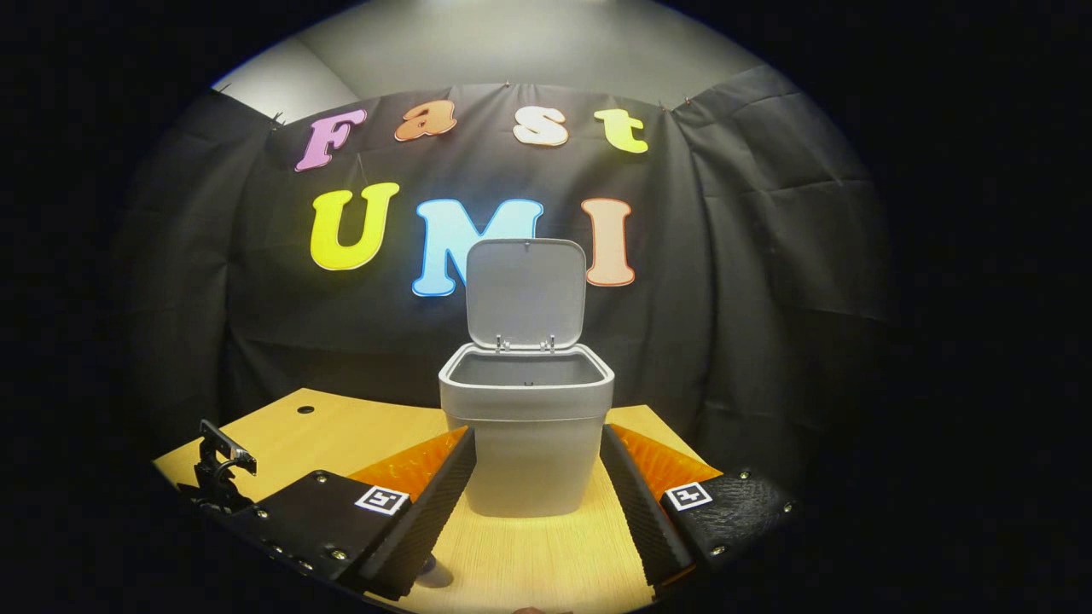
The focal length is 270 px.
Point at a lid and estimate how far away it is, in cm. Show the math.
Location: (525, 271)
Opposite edges: (466, 294), (583, 294)
Span in the image = 583 - 466 = 117 px
Real span ~ 19.5 cm
Depth = focal length * real span / span in the image = 270 * 19.5 / 117 = 45.0 cm
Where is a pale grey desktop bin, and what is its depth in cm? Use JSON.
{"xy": [548, 440], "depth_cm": 27.1}
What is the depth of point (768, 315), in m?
0.583
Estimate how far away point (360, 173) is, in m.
0.586
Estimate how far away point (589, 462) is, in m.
0.294
